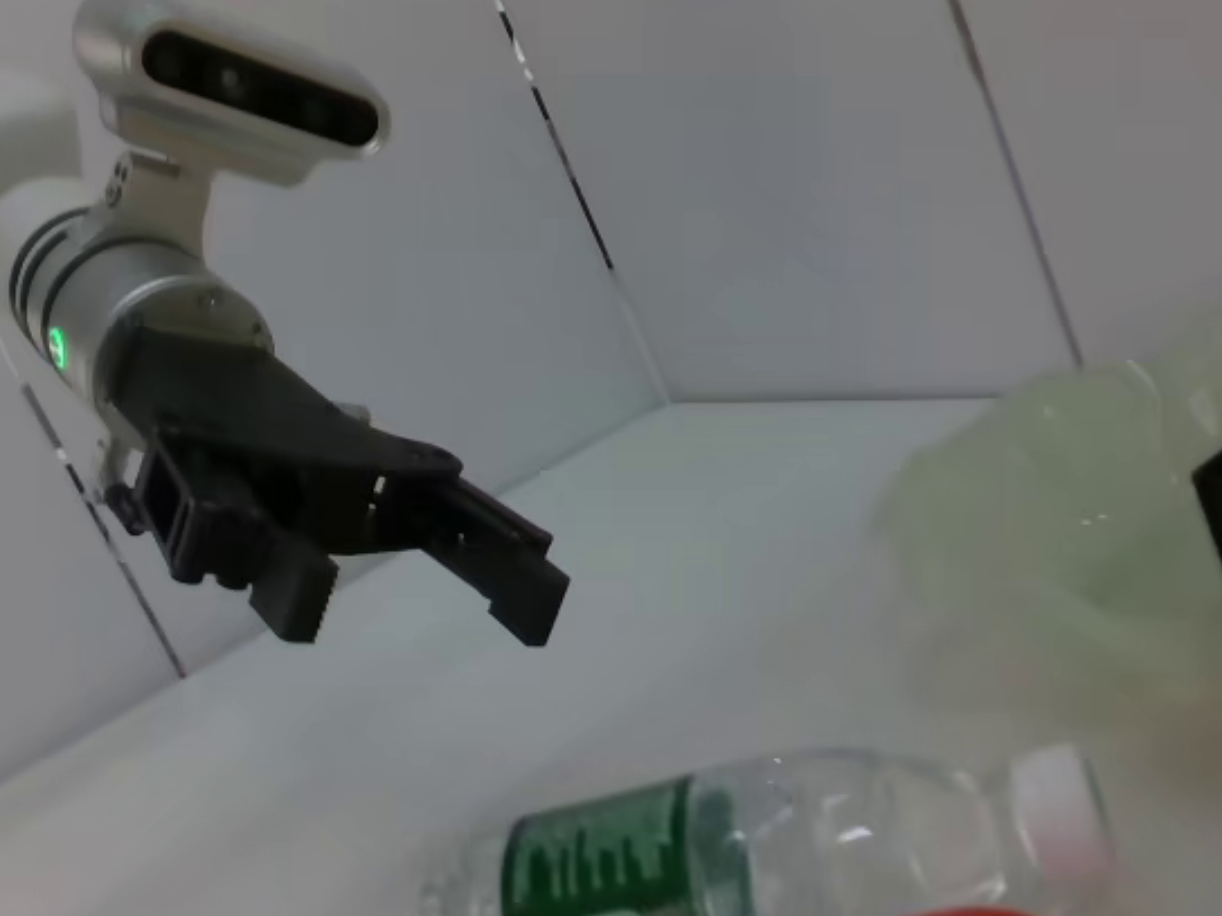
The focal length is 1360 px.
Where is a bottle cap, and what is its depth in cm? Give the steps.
Pixel: (1058, 804)
Edge pixels: (1018, 826), (1102, 807)
Size in the image = √((1102 − 1018)² + (826 − 807)²) = 86 px
True size ≈ 1.9 cm
Depth = focal length × true size / size in the image = 1360 × 1.9 / 86 = 30.0 cm
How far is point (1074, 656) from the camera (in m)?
0.442
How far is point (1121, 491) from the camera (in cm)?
52.0
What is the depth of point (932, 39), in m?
0.671
